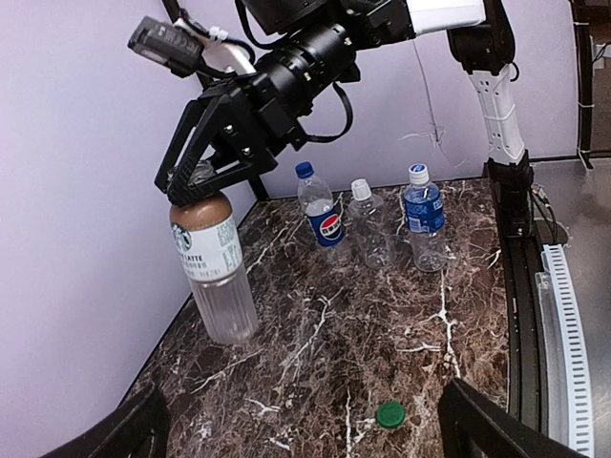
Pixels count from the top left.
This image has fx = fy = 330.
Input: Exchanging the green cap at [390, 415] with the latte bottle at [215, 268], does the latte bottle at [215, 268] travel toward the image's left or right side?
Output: Right
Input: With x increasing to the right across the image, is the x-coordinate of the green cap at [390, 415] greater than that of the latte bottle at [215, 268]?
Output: Yes
